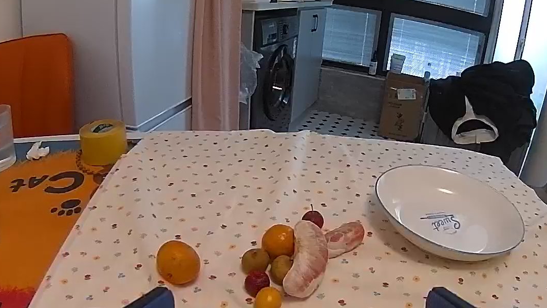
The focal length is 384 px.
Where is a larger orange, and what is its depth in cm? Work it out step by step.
Location: (178, 262)
Endpoints: (177, 240), (177, 286)
Apparent size = 286 - 240 = 46 px
Physical size ≈ 4.4 cm
Distance = focal length · physical size / apparent size = 384 · 4.4 / 46 = 36.7 cm
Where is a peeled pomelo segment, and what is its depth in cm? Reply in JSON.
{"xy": [307, 266], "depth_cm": 36.2}
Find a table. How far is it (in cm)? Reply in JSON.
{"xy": [213, 185], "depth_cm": 52.4}
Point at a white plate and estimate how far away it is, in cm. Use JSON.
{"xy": [448, 211], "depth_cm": 51.4}
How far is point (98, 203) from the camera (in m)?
0.44
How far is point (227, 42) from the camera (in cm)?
132.0
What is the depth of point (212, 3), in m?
1.20
